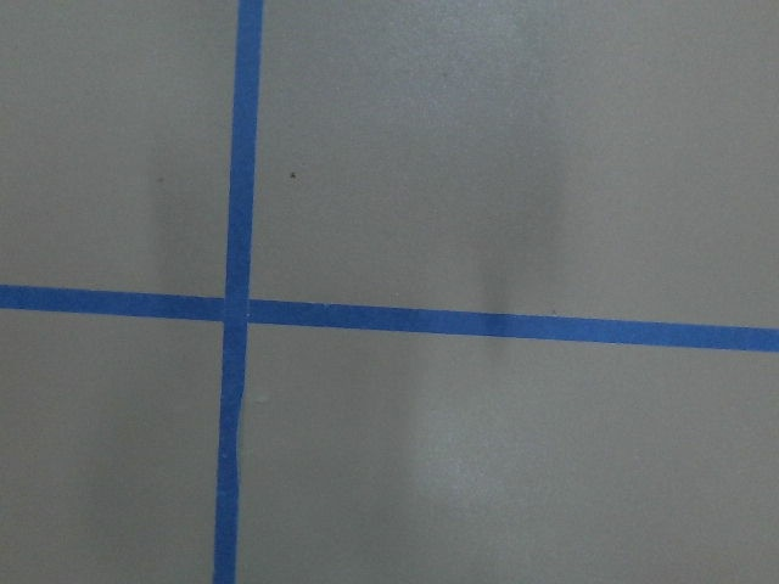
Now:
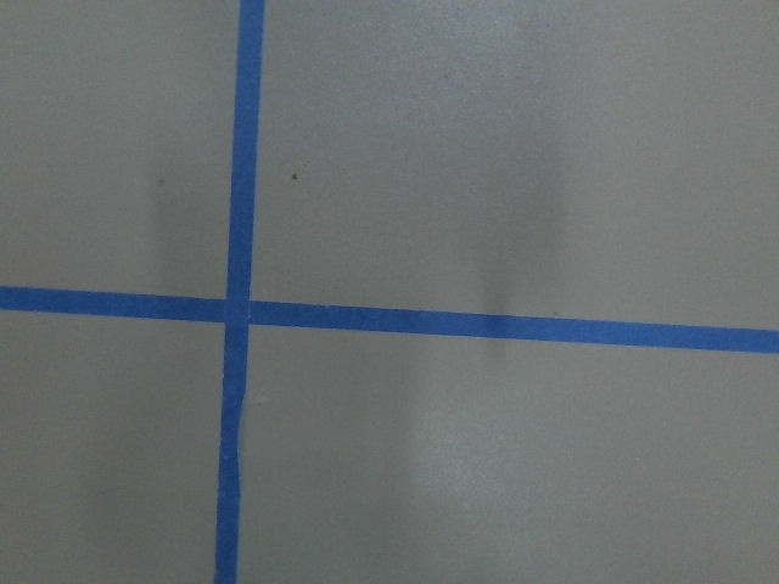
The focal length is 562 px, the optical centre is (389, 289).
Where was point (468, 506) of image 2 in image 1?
[467, 505]
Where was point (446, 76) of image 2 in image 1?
[444, 74]
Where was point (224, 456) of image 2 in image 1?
[223, 455]
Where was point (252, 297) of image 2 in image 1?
[251, 296]
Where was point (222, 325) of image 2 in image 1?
[220, 324]
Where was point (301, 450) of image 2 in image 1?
[300, 449]
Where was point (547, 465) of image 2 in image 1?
[546, 464]
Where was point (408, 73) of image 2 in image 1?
[407, 72]
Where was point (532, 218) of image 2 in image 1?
[531, 216]
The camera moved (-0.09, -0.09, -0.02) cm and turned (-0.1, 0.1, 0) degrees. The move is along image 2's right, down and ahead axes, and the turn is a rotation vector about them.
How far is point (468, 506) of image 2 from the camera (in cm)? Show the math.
Match in image 1: (467, 505)
Lens distortion: small
Corrected for the turn = (467, 505) rotated by (0.1, -0.1, 0) degrees = (466, 504)
Shift in x = 466 - 468 = -2 px, too small to triangulate
Estimated depth ≈ 25.4 cm
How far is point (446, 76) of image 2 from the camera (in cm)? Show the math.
Match in image 1: (444, 74)
Lens distortion: small
Corrected for the turn = (444, 74) rotated by (0.1, -0.1, 0) degrees = (443, 73)
Shift in x = 443 - 446 = -3 px, too small to triangulate
Estimated depth ≈ 24.0 cm
